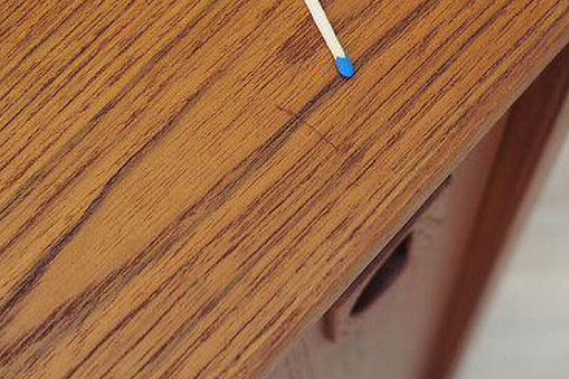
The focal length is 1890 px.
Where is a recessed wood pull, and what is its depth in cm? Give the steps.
Pixel: (377, 275)
Opposite edges: (327, 337), (448, 182)
Span in pixels = √((448 - 327)² + (337 - 182)²) = 197 px
True span ≈ 5.7 cm
Distance = focal length · true span / span in pixels = 1890 · 5.7 / 197 = 54.7 cm
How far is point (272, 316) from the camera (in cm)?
43.6
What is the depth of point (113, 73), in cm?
45.7
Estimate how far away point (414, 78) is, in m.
0.456
